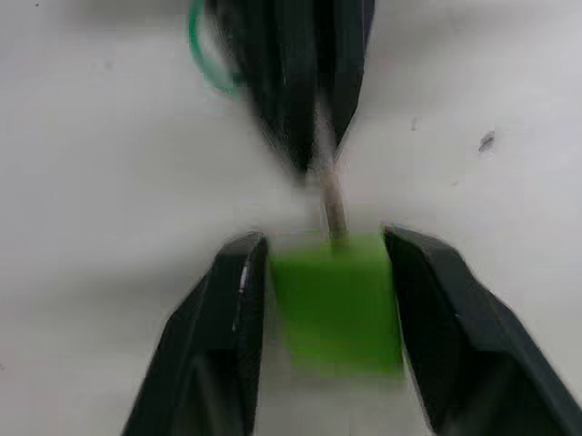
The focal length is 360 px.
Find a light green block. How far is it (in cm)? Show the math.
Location: (338, 301)
Edges: (278, 318), (396, 301)
Apparent size = sqrt((396 - 278)^2 + (318 - 301)^2) = 119 px
True size ≈ 2.9 cm
Distance from the camera = focal length * true size / apparent size = 360 * 2.9 / 119 = 8.8 cm
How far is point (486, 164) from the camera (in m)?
0.105
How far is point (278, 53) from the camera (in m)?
0.075
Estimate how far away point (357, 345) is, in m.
0.082
